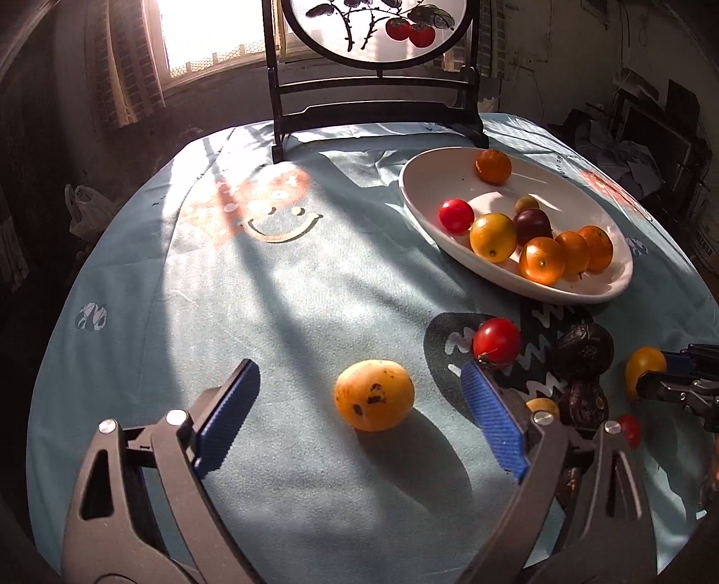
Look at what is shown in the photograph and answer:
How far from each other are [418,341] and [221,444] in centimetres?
13.1

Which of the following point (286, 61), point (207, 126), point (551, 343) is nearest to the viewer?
point (551, 343)

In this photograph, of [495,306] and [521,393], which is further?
[495,306]

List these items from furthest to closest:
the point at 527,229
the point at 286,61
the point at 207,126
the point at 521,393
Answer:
the point at 207,126 > the point at 286,61 > the point at 527,229 > the point at 521,393

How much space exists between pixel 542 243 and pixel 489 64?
1.00m

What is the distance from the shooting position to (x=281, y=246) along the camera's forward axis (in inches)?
9.09

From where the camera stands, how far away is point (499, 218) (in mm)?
182

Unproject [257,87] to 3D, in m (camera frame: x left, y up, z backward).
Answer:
(0.375, 0.726, -0.775)

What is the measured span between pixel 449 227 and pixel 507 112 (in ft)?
3.87

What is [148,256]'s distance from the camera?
22.0 cm

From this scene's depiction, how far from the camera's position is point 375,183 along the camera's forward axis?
0.31 metres

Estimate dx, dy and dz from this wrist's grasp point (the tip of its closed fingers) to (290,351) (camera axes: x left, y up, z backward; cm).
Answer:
(4.2, -0.7, -3.4)

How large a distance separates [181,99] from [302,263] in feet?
3.50

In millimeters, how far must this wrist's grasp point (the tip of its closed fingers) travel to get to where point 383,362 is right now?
13

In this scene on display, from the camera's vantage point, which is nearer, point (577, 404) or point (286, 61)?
point (577, 404)

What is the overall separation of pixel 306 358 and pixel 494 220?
161mm

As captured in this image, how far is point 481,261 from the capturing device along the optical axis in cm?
16.3

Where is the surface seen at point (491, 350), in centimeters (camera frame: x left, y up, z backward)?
(-7.5, -3.7, -14.2)

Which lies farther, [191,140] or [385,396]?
[191,140]

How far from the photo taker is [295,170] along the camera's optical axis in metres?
0.32

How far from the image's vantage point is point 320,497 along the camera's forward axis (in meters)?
0.11

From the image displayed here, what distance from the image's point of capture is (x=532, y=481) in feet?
0.14

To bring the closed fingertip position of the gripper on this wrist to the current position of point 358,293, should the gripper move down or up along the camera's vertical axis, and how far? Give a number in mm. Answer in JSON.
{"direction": "up", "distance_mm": 29}

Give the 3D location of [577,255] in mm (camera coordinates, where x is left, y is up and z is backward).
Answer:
(-178, 24, -173)

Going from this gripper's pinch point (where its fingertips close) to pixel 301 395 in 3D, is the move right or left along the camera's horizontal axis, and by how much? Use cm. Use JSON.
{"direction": "left", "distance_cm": 3.3}

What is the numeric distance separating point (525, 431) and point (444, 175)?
291mm

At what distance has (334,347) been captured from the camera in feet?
0.55
